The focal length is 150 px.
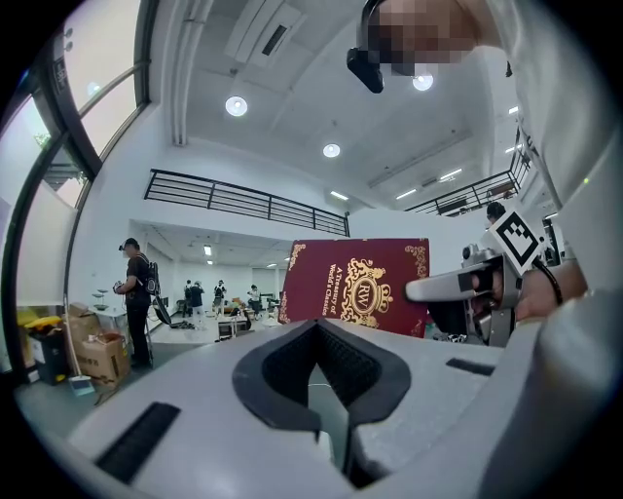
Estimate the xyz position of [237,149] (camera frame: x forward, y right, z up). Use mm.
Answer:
(3572, -2238, 2937)

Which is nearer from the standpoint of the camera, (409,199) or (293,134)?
(293,134)

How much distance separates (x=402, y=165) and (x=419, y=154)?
90.9 cm

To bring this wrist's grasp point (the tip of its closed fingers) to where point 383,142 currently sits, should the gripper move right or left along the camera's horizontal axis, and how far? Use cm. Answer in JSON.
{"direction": "right", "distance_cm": 272.0}

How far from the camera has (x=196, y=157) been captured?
3.003 meters

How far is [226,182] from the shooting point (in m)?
3.403

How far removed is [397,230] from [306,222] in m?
2.854

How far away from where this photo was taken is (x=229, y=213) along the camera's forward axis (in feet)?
10.375

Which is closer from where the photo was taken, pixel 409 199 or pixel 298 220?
pixel 298 220

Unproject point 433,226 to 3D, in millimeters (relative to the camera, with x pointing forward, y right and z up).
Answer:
(3213, 3185, 588)

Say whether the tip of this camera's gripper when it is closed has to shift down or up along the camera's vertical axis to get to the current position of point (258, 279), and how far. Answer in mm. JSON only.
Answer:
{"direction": "down", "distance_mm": 1755}

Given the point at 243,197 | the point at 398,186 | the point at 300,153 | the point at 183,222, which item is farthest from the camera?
the point at 398,186

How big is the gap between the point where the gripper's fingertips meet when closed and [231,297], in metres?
8.812

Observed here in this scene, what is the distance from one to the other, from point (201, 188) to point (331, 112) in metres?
4.398

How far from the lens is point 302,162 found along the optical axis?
4.995 meters

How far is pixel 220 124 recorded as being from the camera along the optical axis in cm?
312.3

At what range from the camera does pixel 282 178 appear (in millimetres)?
4628

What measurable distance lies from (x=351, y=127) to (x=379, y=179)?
3.324 meters

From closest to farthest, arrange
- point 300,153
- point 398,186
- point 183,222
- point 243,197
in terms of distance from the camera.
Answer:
point 183,222, point 243,197, point 300,153, point 398,186

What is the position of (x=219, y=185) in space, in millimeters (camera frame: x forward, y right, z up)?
(3269, -2422, 1644)

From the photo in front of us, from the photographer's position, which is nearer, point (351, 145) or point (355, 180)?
point (351, 145)

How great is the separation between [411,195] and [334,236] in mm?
6364

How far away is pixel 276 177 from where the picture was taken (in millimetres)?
4489

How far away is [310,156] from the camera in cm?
528.8

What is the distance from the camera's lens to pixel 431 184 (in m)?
6.407

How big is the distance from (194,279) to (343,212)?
8536 mm

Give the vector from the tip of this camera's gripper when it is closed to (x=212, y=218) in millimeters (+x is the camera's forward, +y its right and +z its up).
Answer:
(2802, -2269, 734)
